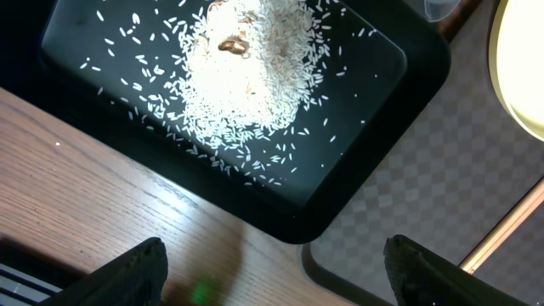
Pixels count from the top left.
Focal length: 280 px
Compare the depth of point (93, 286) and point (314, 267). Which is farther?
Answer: point (314, 267)
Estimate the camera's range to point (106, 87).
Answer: roughly 0.218 metres
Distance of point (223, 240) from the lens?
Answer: roughly 0.268 metres
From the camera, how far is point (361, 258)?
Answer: roughly 0.277 metres
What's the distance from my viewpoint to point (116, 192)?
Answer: roughly 0.248 metres
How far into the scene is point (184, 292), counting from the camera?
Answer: roughly 0.287 metres
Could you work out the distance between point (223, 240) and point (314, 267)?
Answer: roughly 0.095 metres
